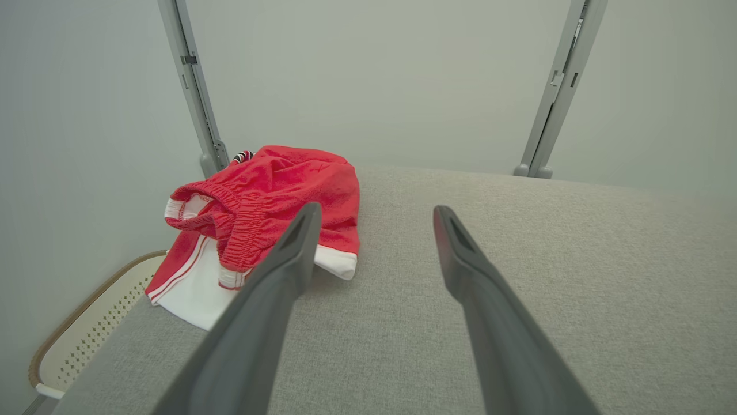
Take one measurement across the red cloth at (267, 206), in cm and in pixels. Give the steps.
Real size ≈ 20.3 cm
Endpoints: (167, 223), (358, 192)
Size in the image = √((358 − 167)² + (223 − 192)²) = 193 px
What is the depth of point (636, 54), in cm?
63.2
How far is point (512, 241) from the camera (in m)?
0.34
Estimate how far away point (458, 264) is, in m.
0.08
